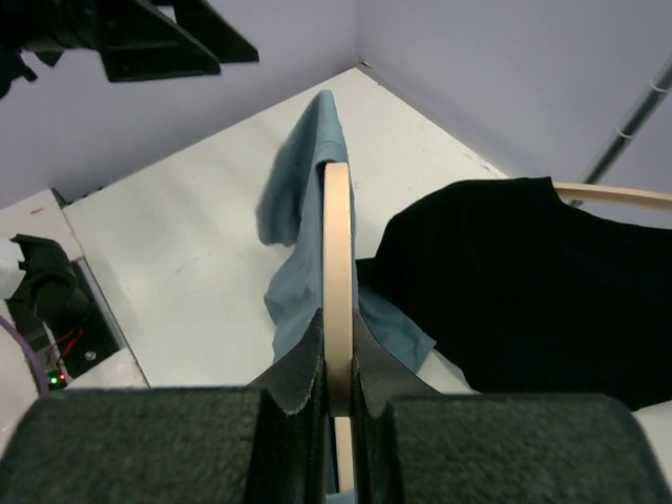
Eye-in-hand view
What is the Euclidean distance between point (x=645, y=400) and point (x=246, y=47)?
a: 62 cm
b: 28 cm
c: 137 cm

a

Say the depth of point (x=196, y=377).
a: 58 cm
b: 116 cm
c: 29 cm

a

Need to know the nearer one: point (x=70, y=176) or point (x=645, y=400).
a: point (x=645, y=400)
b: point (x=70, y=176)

a

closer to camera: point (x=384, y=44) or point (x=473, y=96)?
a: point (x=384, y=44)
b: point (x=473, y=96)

b

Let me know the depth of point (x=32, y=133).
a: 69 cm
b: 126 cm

a

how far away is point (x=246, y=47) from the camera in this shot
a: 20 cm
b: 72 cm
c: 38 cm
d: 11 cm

c

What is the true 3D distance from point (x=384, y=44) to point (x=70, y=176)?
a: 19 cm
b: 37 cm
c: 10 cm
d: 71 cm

d

